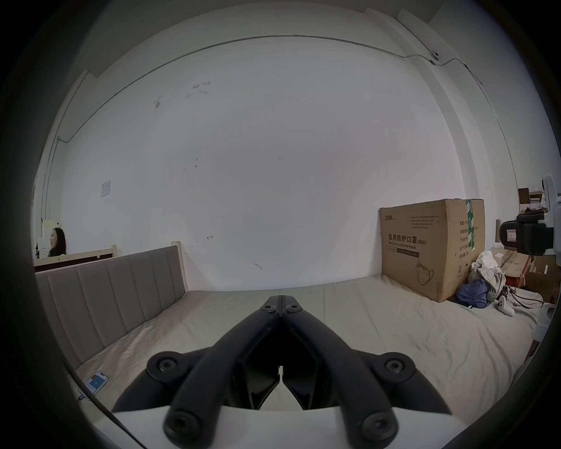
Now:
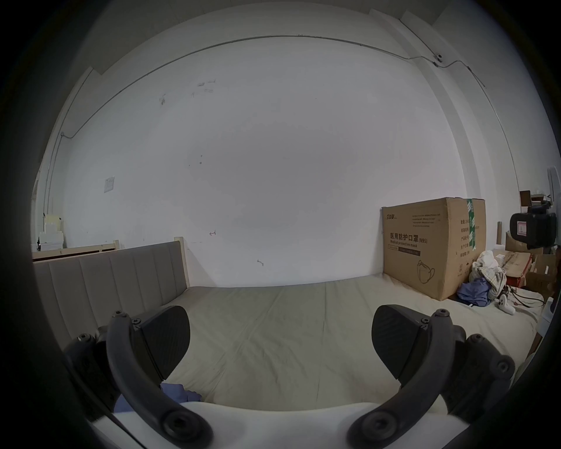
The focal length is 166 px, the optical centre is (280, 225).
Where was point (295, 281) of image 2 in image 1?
[293, 284]
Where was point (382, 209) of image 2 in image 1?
[380, 210]
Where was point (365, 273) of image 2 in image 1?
[364, 274]
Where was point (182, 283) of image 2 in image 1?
[181, 287]
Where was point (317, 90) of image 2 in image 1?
[313, 90]
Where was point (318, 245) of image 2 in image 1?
[316, 247]
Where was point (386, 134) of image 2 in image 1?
[383, 134]
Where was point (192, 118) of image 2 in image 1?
[187, 120]
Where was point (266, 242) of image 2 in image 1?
[264, 245]
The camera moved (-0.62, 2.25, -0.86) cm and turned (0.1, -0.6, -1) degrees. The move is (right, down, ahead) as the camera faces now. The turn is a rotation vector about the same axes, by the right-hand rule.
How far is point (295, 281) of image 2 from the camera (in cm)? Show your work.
Same point in image 1: (293, 284)
Lens distortion: small
Without the rotation = (293, 284) rotated by (-0.1, 0.6, 1) degrees = (294, 285)
Shift in y = 285 - 281 = 4 px, too small to triangulate
Depth by eye ≈ 111.8 cm
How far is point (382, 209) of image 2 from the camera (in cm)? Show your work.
Same point in image 1: (380, 210)
Lens distortion: too large to triangulate
Depth by eye ≈ 109.4 cm
